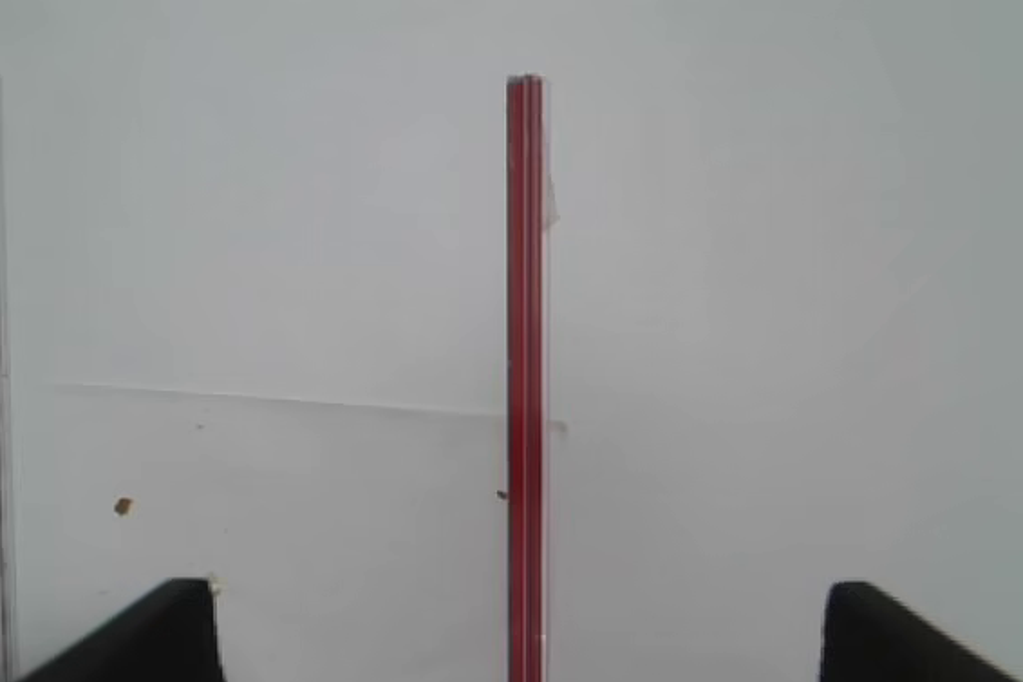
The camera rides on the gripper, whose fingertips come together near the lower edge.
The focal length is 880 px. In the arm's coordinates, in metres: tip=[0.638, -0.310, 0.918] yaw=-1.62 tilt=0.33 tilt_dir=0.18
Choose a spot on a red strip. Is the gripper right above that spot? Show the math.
Red strip: pixel (526, 134)
Spot straight below the gripper: (555, 484)
Error right in the picture ≈ -0.009 m
Error up in the picture ≈ 0.104 m
Picture right, in the arm's axes = (cos(yaw), sin(yaw)) = (cos(-1.62), sin(-1.62)) = (-0.049, -0.999)
Picture up, in the arm's axes = (-sin(yaw), cos(yaw)) = (0.999, -0.049)
Move = error right × picture right + error up × picture up = -0.009 × (-0.049, -0.999) + 0.104 × (0.999, -0.049) = (0.104, 0.004) m
New position = tip + move = (0.638, -0.310) + (0.104, 0.004) = (0.742, -0.306) m
Length of the move = √(0.104² + 0.004²) = 0.104 m
Lined up (within 0.02 m)? 0.104 ≥ 0.02, so no
